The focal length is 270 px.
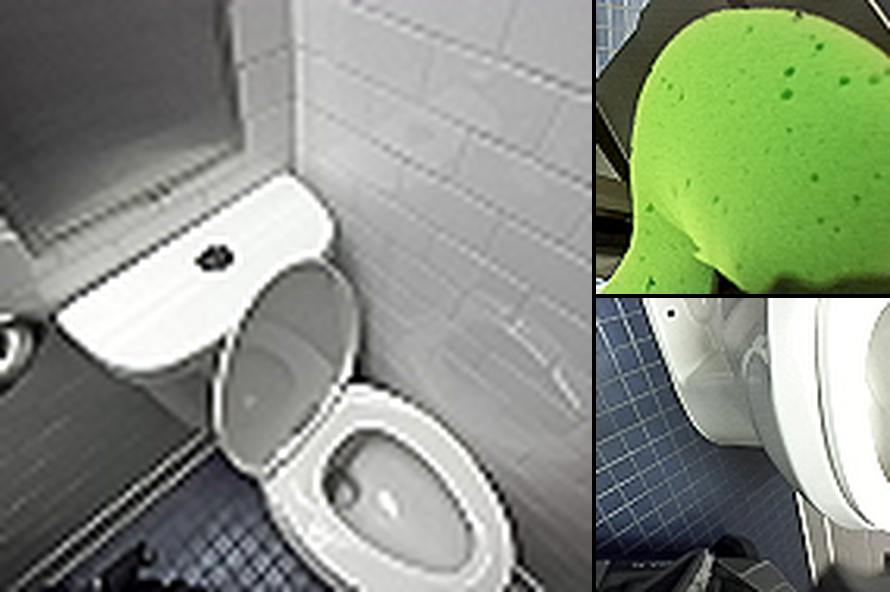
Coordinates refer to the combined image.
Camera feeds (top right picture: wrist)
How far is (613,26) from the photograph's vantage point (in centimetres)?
63.4

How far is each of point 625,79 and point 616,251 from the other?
0.29 metres

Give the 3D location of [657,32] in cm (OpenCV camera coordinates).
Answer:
(-10.8, -14.5, 33.3)

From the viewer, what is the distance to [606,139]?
45.9 centimetres

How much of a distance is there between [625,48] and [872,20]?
13.25 inches

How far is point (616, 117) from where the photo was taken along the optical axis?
456mm

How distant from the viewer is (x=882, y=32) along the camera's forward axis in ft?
0.87

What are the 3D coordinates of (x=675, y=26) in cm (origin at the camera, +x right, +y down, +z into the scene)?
(-8.1, -14.6, 32.3)

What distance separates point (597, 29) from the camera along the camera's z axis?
64.9cm

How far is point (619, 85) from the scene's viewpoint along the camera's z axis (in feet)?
1.43

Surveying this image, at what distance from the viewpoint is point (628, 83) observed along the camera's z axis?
0.42 m

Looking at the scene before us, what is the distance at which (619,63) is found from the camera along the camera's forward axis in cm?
42.6

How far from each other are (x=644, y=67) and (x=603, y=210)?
24.8cm
